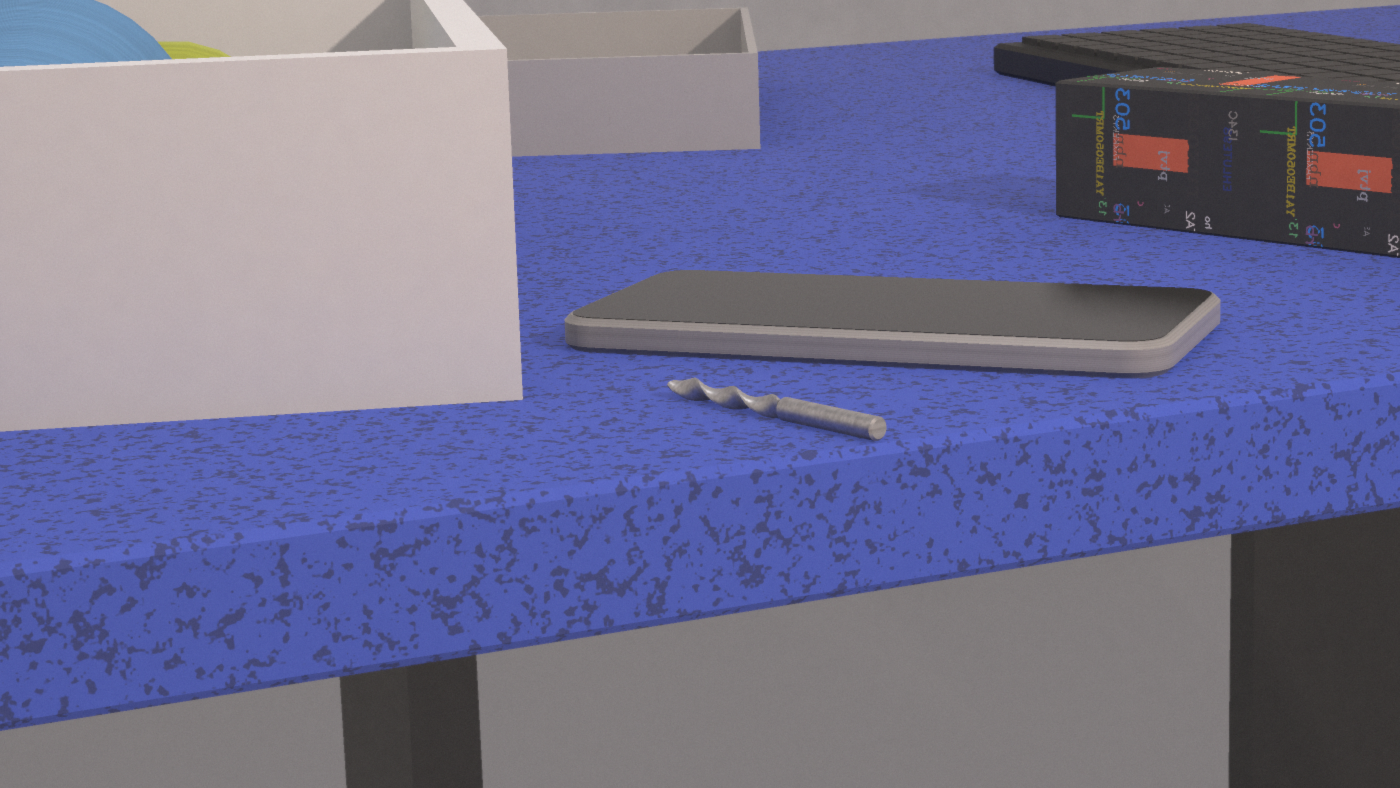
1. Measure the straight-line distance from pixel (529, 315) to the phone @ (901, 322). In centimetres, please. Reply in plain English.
The phone @ (901, 322) lies at a distance from pixel (529, 315) of about 11.1 centimeters.
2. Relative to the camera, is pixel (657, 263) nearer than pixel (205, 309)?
no
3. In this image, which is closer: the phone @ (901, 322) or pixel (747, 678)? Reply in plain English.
Between the phone @ (901, 322) and pixel (747, 678), the one closer to the camera is the phone @ (901, 322).
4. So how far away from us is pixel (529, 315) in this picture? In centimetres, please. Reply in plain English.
Along the camera's viewing axis, pixel (529, 315) is 69.0 centimeters out.
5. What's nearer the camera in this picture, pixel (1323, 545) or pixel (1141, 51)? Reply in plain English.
Weighing pixel (1323, 545) against pixel (1141, 51) for camera distance, the nearer is pixel (1141, 51).
